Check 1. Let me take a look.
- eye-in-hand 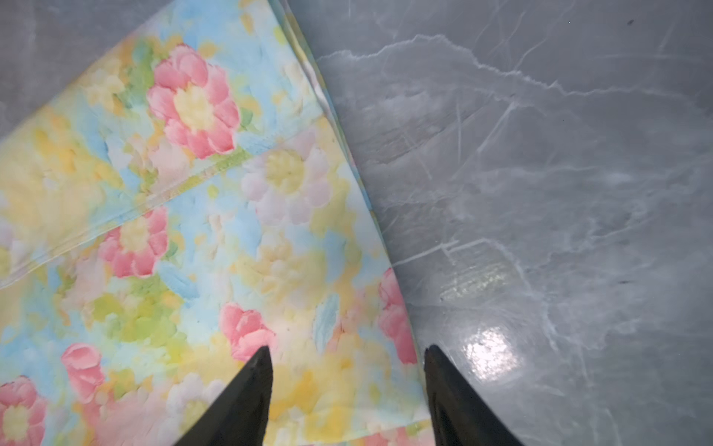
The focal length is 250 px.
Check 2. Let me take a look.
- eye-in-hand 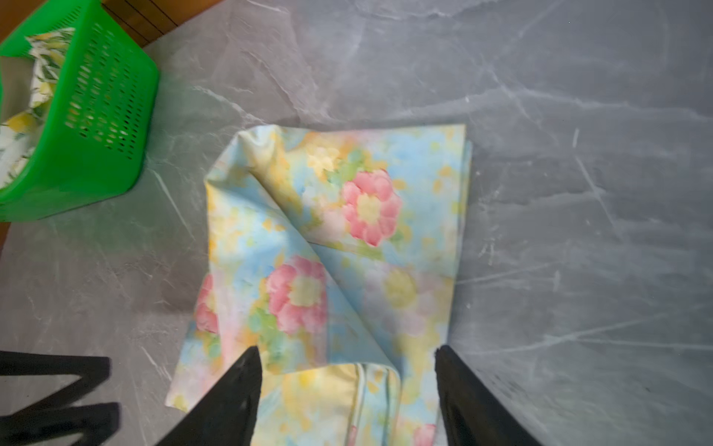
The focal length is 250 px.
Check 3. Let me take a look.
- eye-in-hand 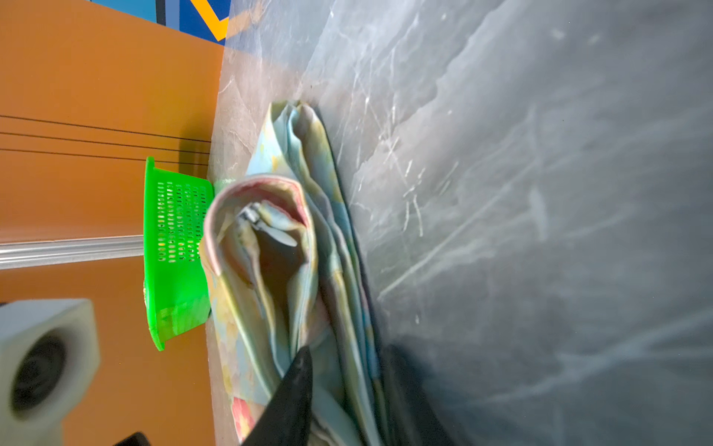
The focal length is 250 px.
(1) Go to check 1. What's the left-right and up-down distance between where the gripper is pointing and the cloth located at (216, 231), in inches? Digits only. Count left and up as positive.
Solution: (2.8, 0.7)
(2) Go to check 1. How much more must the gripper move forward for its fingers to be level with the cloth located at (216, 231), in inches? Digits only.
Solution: 2.3
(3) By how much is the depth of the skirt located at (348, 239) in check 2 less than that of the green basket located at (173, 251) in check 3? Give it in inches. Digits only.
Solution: 7.4
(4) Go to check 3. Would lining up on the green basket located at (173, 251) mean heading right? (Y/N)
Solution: N.
